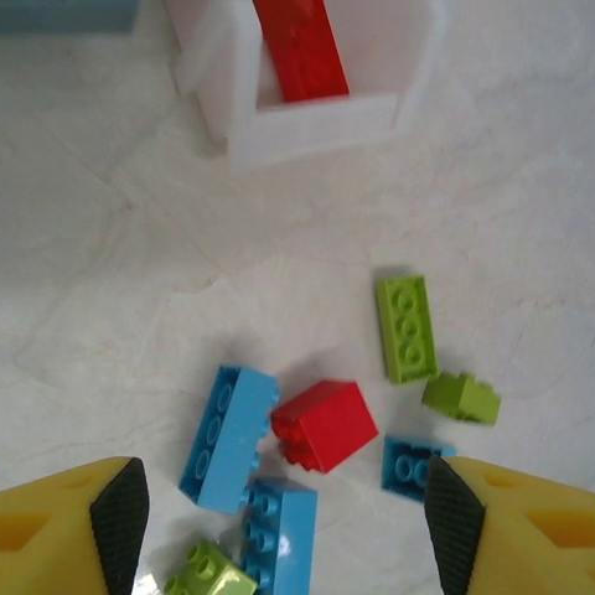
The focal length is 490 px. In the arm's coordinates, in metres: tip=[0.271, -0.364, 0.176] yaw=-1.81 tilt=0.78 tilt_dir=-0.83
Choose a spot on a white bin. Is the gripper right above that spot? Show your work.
White bin: at (315, 124)
Spot straight below the gripper: (125, 424)
Offset right in the image ≈ 0.077 m
Offset up in the image ≈ 0.146 m
Image right, in the arm's axes = (cos(yaw), sin(yaw)) = (cos(-1.81), sin(-1.81)) = (-0.237, -0.972)
Image up, in the arm's axes = (-sin(yaw), cos(yaw)) = (0.972, -0.237)
Move = offset right · image right + offset up · image up = 0.077 · (-0.237, -0.972) + 0.146 · (0.972, -0.237) = (0.124, -0.109) m
Goal = tip + move = (0.271, -0.364) + (0.124, -0.109) = (0.395, -0.473) m
Distance to move = √(0.124² + (-0.109)²) = 0.165 m
Lined up (within 0.02 m)? 0.165 ≥ 0.02, so no
